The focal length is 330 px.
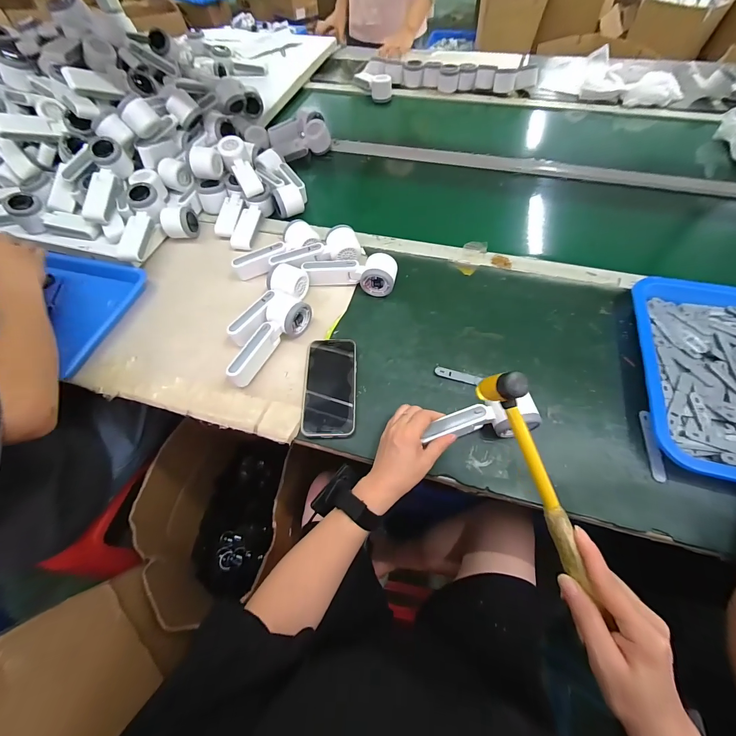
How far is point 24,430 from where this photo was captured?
386 millimetres

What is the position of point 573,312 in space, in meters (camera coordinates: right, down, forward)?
(0.352, -0.095, 0.558)

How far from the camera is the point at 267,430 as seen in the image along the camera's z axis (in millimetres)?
478

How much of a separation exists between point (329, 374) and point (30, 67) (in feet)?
3.331

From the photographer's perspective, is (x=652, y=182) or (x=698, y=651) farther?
(x=652, y=182)

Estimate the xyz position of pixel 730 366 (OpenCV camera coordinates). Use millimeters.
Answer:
(522, -2, 470)

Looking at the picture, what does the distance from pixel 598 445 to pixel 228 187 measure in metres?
0.851

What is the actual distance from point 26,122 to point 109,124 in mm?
186

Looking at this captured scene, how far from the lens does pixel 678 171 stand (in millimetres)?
1050

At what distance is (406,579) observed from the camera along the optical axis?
95.4cm

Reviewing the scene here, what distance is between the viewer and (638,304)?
516 mm

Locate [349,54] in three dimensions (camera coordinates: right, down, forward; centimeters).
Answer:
(-7.9, -132.5, 138.0)

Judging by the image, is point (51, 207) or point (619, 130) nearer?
point (51, 207)

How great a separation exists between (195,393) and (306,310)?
0.725ft

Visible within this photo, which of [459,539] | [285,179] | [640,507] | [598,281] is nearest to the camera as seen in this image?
[640,507]

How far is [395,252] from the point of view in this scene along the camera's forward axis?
0.652 metres

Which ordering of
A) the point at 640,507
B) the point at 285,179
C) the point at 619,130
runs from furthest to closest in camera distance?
the point at 619,130
the point at 285,179
the point at 640,507

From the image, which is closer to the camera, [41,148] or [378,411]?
[378,411]

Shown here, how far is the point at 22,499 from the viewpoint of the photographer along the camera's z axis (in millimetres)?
545

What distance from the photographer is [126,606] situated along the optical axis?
0.614 meters

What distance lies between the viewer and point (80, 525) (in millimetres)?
609

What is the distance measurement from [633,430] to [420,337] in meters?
0.328

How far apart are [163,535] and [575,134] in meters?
1.663
